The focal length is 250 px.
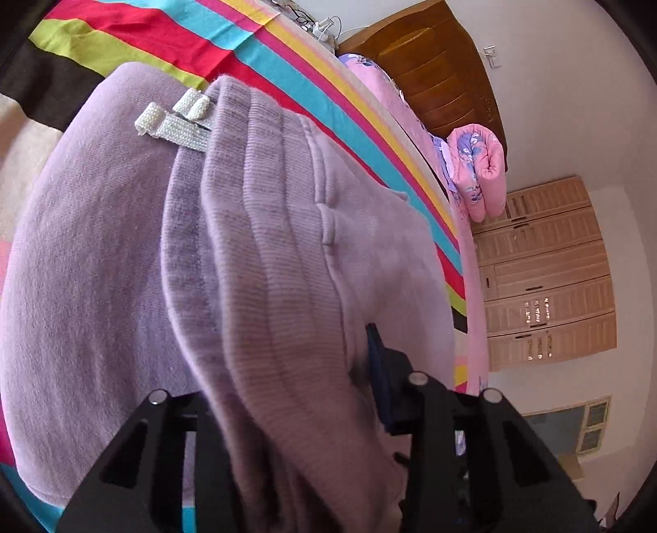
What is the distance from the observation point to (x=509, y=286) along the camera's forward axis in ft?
7.445

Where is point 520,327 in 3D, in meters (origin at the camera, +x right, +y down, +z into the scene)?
(2.118, 0.627, 2.114)

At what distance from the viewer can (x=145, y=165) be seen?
80 millimetres

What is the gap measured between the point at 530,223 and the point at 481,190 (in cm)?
152.6

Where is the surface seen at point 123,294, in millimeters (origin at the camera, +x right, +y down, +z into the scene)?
(-76, 9, 72)

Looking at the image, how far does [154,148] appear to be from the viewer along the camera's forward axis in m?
0.082

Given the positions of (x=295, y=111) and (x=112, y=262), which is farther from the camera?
(x=295, y=111)

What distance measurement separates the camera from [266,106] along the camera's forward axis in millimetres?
110

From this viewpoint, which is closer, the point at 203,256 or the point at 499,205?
the point at 203,256

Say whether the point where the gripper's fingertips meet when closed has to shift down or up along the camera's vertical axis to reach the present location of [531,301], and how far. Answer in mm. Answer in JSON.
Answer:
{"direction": "down", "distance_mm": 305}

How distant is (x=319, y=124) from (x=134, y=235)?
221 millimetres

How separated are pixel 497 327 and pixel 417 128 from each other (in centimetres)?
225.9

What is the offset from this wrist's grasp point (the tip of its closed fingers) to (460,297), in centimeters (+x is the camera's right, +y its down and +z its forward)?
(33.9, 3.4, 44.6)

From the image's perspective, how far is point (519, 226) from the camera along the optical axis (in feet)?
7.409

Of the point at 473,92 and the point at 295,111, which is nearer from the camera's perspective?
the point at 295,111

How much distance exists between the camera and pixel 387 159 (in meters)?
0.359

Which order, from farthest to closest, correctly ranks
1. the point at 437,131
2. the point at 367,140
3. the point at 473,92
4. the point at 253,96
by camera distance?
the point at 437,131 → the point at 473,92 → the point at 367,140 → the point at 253,96

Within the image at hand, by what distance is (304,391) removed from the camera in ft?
0.260

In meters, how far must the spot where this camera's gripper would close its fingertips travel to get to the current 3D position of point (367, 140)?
0.288

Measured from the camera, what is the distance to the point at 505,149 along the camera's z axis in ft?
5.360

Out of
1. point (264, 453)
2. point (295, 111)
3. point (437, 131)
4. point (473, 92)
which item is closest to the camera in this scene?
point (264, 453)

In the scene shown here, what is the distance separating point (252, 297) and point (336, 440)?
0.189ft

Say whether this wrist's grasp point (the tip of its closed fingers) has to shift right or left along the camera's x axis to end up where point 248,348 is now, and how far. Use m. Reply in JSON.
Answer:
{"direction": "left", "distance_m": 0.024}

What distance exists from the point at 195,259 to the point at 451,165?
1.676 m

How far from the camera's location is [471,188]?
54.02 inches

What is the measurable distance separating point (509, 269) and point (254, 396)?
3.036 m

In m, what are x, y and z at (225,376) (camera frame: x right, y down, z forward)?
(-0.034, 0.036, 0.075)
